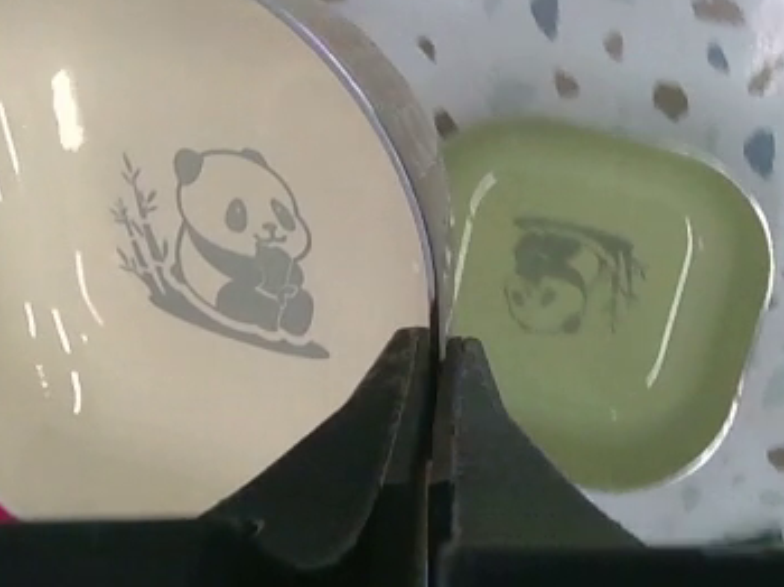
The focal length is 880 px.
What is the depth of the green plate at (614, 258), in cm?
35.8
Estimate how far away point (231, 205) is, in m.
0.170
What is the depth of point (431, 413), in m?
0.107
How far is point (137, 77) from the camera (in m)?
0.164
